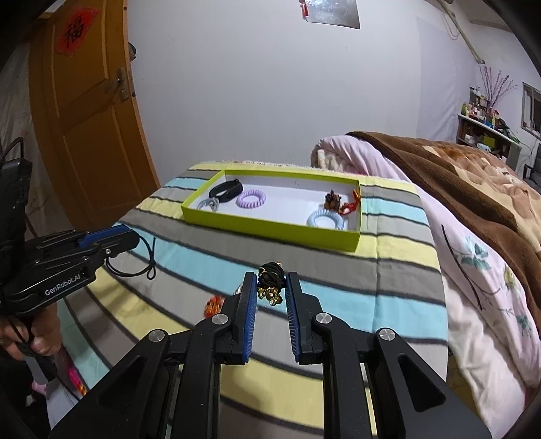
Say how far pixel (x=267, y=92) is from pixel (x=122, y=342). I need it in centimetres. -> The 3D distance between pixel (x=267, y=92) and pixel (x=122, y=342) comes to 135.2 centimetres.
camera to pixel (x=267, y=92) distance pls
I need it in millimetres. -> Looking through the camera, pixel (x=267, y=92) is about 1099 millimetres away.
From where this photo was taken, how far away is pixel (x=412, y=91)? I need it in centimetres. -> In camera coordinates, pixel (x=412, y=91) has a depth of 108.9 centimetres.
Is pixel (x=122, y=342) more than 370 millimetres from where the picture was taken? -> No
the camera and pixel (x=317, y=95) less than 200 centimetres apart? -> Yes
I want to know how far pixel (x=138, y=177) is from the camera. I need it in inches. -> From the lens, pixel (x=138, y=177) is about 38.7 inches away.
